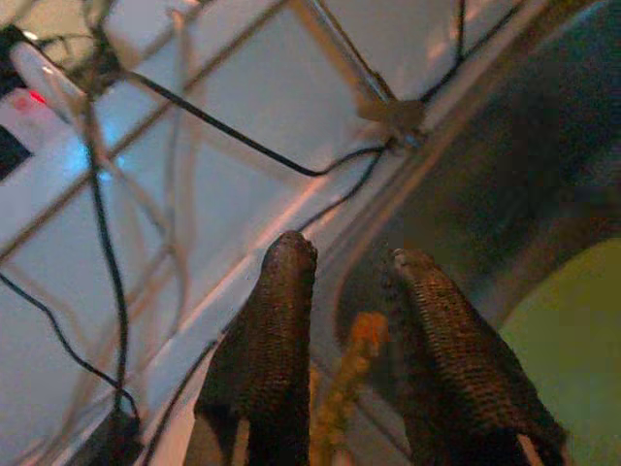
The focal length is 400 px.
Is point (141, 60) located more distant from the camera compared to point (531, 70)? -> No.
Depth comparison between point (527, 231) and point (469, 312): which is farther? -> point (527, 231)
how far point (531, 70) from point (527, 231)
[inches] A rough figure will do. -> 6
